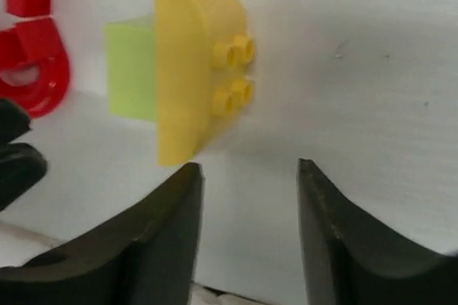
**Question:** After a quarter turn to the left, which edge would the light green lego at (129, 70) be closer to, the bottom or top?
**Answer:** bottom

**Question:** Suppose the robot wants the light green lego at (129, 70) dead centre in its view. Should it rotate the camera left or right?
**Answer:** left

